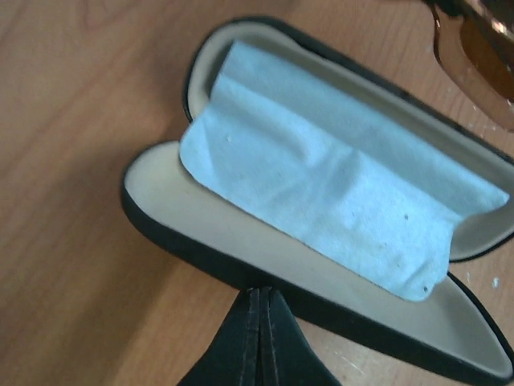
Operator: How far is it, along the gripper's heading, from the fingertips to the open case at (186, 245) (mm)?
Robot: around 5mm
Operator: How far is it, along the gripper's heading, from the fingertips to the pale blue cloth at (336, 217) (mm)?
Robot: around 54mm
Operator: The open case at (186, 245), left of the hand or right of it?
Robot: left
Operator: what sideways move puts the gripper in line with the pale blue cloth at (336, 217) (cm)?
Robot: right by 3.6cm
